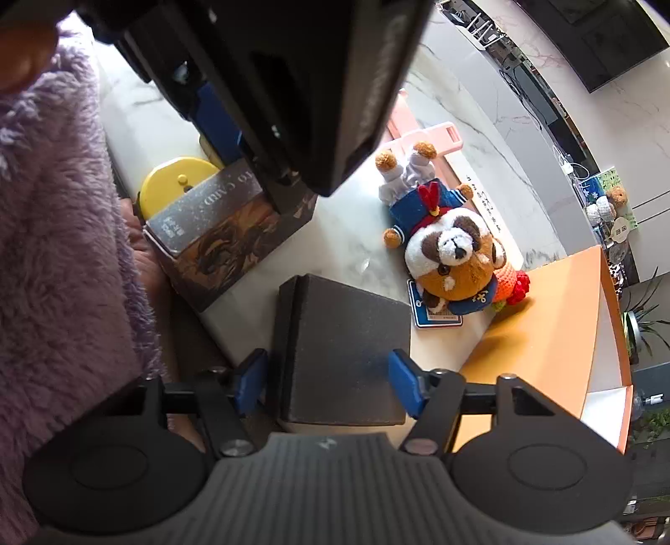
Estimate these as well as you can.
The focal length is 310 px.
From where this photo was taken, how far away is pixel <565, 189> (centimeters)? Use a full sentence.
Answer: Along the camera's viewing axis, pixel <565, 189> is 133.7 centimeters out.
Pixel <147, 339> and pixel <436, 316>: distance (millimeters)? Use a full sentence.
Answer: The straight-line distance between pixel <147, 339> and pixel <436, 316> is 211 millimeters.
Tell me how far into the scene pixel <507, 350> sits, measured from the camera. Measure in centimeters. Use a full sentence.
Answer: From the lens, pixel <507, 350> is about 22.6 centimeters away.
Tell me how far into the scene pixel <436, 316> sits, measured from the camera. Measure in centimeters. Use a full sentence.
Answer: From the viewpoint of this photo, pixel <436, 316> is 24.8 centimeters away.
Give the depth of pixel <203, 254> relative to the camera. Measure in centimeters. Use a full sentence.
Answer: The range from the camera to pixel <203, 254> is 12.4 centimeters.
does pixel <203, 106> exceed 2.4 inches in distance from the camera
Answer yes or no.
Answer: yes
